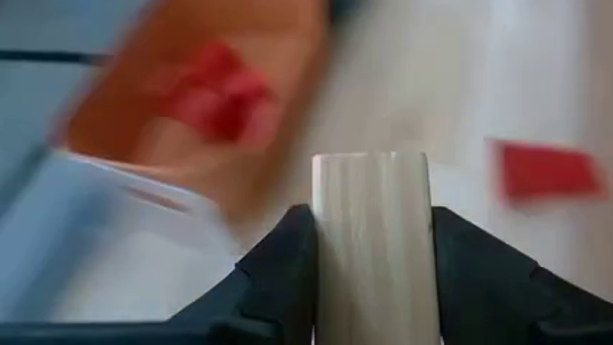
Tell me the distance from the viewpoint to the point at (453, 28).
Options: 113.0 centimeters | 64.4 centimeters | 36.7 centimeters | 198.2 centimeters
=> 36.7 centimeters
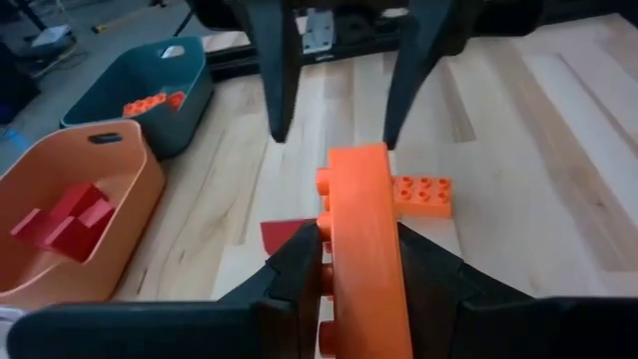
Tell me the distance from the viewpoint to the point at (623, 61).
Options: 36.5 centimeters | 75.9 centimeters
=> 36.5 centimeters
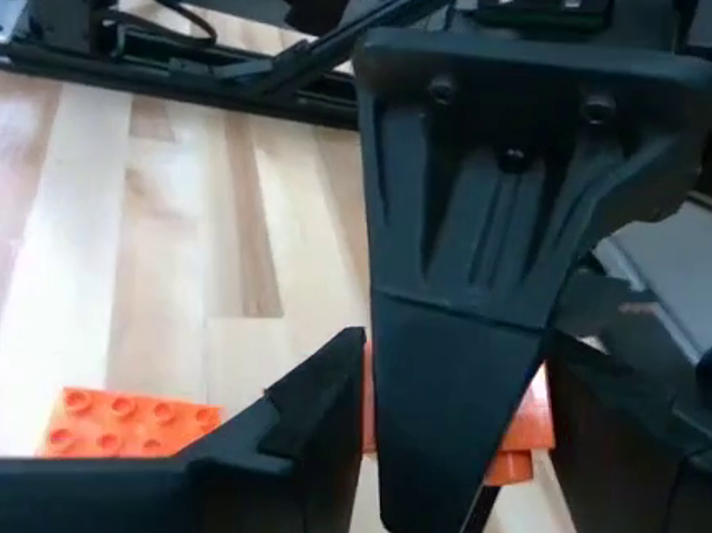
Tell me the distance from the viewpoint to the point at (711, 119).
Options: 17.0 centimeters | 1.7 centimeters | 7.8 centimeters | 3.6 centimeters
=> 7.8 centimeters
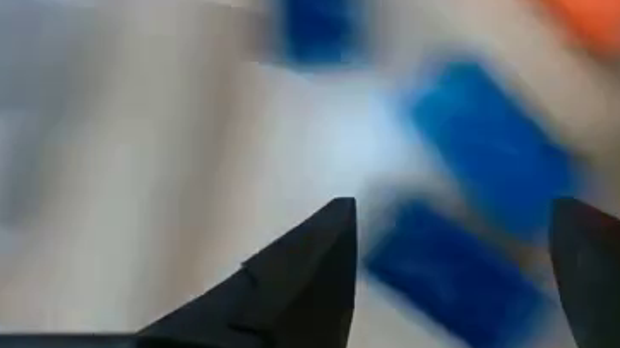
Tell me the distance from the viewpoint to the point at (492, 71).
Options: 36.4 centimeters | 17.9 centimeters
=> 17.9 centimeters
